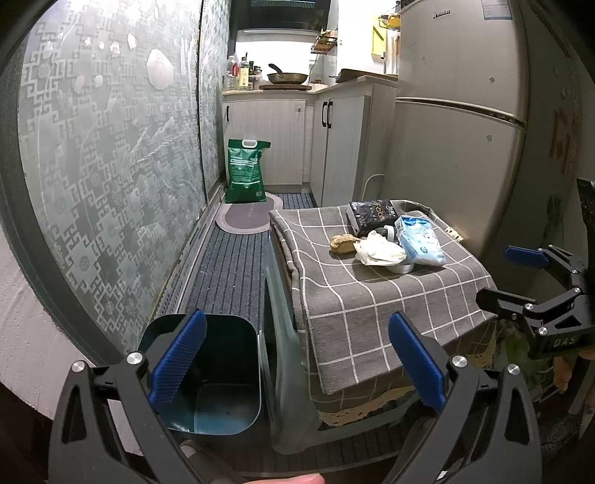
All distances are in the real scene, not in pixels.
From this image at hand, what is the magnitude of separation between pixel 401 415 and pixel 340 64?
67.44 inches

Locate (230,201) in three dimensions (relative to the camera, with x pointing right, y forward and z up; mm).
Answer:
(-423, 1443, 296)

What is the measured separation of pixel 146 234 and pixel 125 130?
0.286 m

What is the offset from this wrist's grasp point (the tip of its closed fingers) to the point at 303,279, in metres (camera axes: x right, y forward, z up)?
(0.008, 0.081, 0.005)

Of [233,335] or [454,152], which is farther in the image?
[233,335]

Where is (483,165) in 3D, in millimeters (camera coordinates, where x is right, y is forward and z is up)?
(299, 252, 129)

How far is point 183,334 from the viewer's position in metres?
0.082

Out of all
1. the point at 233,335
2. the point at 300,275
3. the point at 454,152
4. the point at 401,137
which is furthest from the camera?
the point at 401,137

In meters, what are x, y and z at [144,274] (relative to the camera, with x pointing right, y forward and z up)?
(-0.405, 0.517, -0.075)

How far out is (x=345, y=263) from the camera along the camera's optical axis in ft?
0.893

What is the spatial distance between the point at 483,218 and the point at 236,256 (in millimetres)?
927

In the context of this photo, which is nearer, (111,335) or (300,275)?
(300,275)

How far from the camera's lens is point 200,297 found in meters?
0.790

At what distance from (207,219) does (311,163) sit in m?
0.794

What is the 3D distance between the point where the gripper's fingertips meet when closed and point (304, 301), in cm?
6.6

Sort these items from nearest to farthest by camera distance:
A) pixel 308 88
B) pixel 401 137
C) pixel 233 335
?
pixel 233 335 → pixel 401 137 → pixel 308 88

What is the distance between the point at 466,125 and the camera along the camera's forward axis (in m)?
0.264

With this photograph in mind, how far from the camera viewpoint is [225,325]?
1.326 ft

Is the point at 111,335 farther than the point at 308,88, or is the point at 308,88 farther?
the point at 308,88

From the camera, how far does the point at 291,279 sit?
225 millimetres

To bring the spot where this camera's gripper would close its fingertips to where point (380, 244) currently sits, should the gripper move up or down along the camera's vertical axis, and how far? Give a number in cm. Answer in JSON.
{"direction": "up", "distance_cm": 3.7}

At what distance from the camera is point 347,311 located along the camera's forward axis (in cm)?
19.4

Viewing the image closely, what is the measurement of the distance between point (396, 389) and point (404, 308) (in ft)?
0.361

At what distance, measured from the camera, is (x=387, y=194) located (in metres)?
0.613

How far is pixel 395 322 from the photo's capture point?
0.101 meters

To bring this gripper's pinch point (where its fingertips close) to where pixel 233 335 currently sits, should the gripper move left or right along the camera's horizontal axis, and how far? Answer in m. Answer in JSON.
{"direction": "left", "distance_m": 0.120}

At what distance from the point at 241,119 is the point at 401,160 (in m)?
1.145
